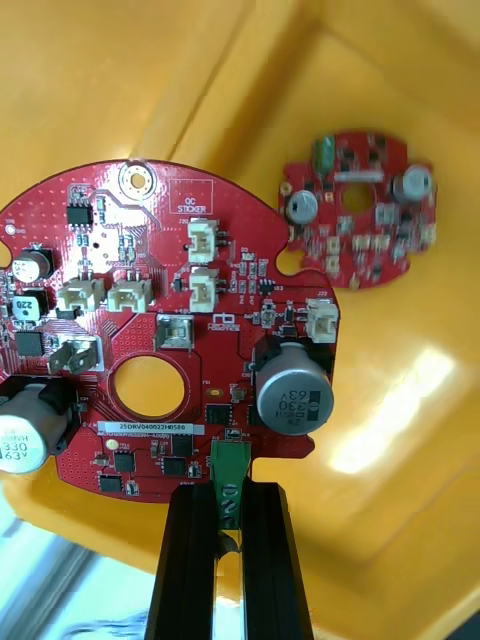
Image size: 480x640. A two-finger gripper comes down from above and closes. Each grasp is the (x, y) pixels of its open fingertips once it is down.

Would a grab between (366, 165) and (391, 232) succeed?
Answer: No

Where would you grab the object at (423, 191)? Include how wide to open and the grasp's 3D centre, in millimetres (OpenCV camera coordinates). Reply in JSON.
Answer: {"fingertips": [[396, 153], [419, 221]], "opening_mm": 41, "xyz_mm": [101, -70, 222]}

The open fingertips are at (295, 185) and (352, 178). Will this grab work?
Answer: No

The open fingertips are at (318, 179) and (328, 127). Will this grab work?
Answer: No

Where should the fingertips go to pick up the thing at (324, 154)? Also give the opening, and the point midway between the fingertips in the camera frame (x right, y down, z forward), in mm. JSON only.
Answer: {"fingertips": [[287, 150], [358, 158]], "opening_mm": 40, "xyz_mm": [52, -88, 222]}

